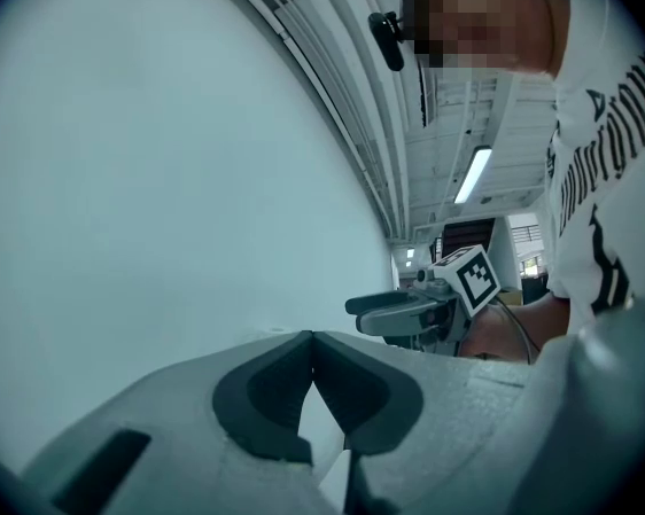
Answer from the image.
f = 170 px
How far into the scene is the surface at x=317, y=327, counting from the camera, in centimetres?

70.1

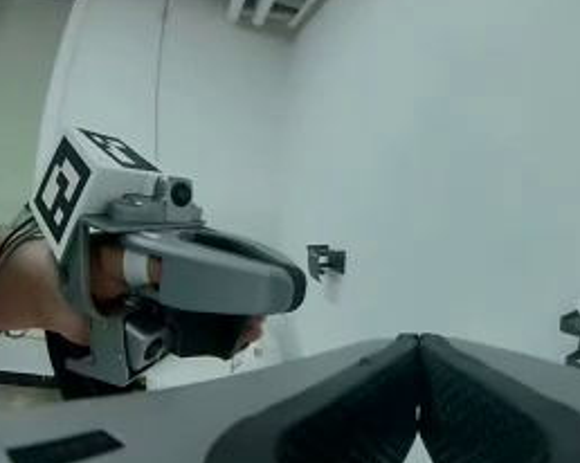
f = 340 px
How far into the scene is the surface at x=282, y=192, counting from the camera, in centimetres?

230.4

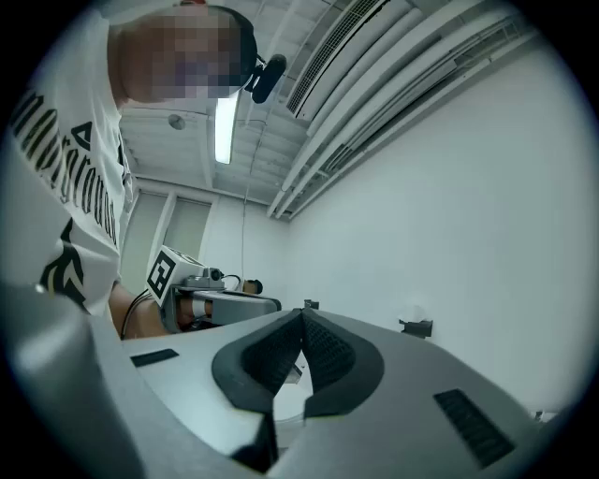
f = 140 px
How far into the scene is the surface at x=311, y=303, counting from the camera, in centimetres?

154.6

